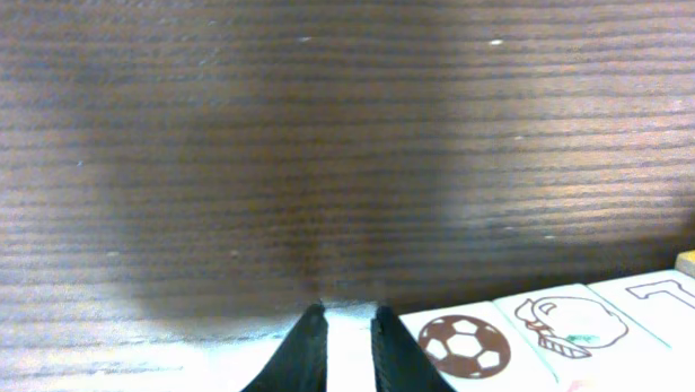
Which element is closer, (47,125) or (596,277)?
(47,125)

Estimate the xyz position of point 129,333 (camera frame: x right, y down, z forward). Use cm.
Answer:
(-6.0, 3.8, 9.9)

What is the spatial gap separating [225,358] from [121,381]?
2.9 centimetres

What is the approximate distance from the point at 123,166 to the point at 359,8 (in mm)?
72

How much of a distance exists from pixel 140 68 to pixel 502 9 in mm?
94

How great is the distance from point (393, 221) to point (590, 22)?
0.255ft

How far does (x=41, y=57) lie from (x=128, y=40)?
20 mm

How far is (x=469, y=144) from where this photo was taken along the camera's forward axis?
4.00 inches

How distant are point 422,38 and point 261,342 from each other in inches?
3.71

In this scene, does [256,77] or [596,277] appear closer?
[256,77]

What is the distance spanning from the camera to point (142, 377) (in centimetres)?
10.2

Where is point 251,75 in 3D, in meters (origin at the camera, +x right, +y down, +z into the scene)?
(-0.024, -0.030, 0.092)

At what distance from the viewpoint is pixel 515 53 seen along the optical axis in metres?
0.099

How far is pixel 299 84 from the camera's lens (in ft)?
0.307

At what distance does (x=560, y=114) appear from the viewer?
0.103 meters

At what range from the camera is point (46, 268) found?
3.70 inches

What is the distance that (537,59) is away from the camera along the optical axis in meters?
0.100

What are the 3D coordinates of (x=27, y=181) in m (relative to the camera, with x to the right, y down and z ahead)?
(-0.079, -0.004, 0.090)

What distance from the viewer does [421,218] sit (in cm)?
10.4

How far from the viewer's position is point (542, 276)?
0.112 metres
